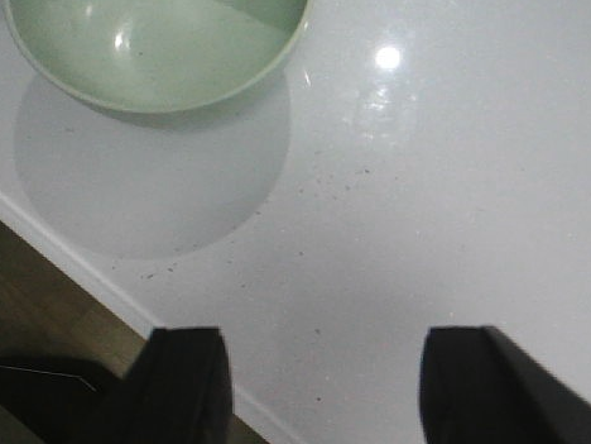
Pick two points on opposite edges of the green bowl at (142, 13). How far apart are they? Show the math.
True size ≈ 12.6 cm
Edges: (6, 15), (304, 15)
Size in the image = 304 - 6 = 298 px
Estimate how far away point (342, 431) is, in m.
0.275
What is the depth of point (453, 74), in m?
0.332
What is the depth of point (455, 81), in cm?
33.1
